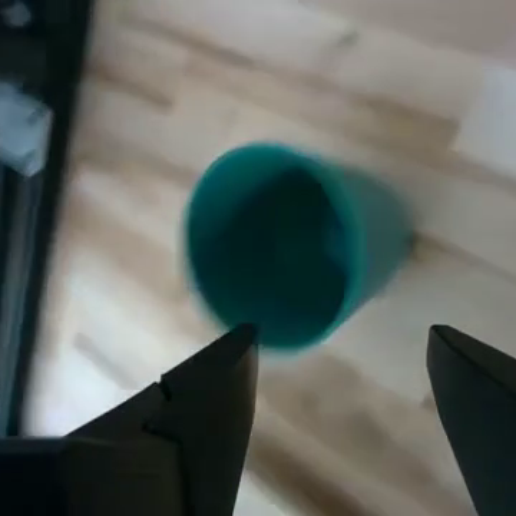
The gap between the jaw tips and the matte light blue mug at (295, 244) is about 153 millimetres.
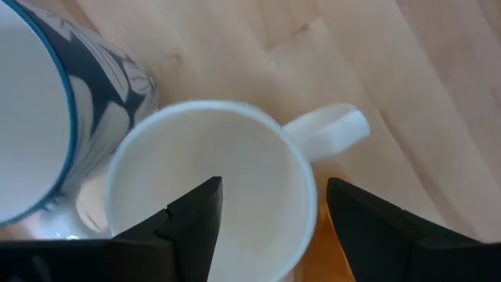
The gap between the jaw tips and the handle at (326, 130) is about 33 millimetres.
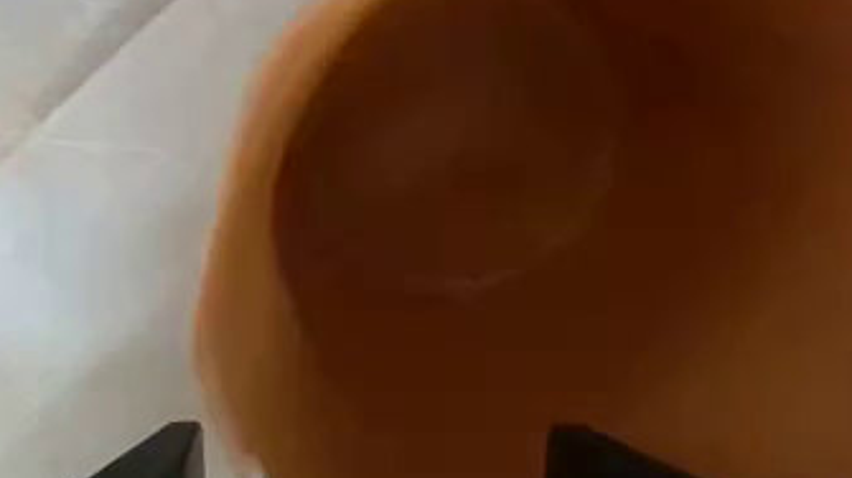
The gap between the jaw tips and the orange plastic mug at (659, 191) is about 76 millimetres.
